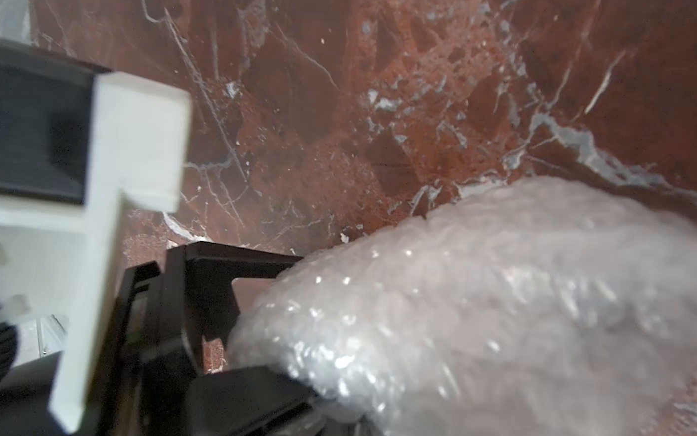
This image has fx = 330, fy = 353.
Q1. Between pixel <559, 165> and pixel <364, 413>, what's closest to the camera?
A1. Pixel <364, 413>

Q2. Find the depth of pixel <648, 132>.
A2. 118 mm

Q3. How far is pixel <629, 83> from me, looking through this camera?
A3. 119 mm

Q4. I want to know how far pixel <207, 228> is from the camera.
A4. 264 mm

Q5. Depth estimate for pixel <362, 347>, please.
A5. 79 mm

